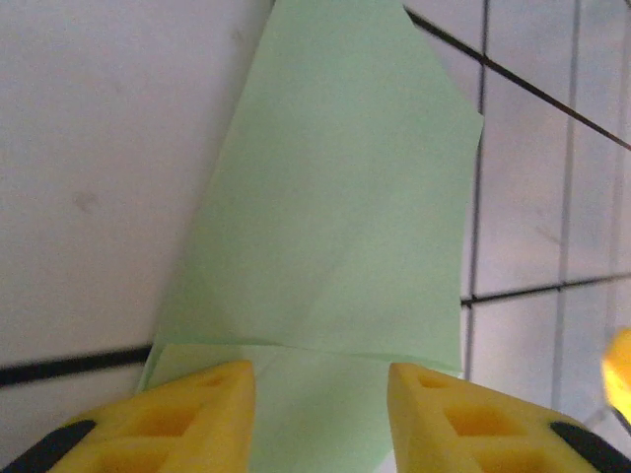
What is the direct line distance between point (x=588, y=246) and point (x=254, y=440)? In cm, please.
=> 25.0 cm
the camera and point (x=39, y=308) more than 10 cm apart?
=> No
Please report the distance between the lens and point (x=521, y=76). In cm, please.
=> 18.2 cm
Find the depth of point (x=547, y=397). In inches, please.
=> 8.7 in
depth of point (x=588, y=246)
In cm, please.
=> 25.1 cm
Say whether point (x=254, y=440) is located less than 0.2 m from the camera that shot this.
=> Yes
